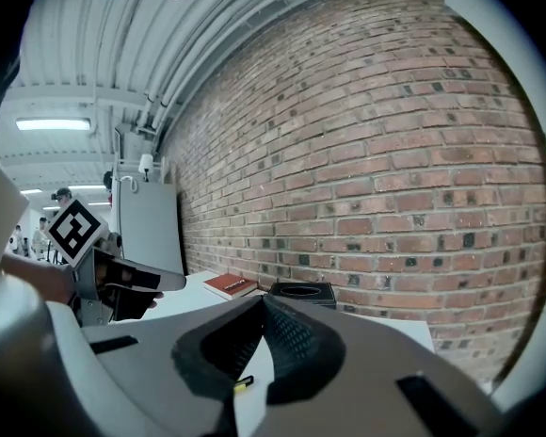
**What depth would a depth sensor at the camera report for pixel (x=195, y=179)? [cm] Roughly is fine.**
100 centimeters.

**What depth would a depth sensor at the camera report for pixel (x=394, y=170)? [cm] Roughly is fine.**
32 centimeters.

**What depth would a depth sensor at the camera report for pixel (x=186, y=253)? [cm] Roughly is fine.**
116 centimeters.

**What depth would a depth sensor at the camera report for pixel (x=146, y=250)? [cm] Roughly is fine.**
86 centimeters.

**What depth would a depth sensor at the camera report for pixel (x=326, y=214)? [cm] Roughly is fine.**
45 centimeters.

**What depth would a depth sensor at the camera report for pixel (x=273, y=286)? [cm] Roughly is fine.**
45 centimeters.

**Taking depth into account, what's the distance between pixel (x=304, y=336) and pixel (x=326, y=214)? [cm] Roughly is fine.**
43 centimeters.

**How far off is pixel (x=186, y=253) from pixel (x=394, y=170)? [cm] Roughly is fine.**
149 centimeters.

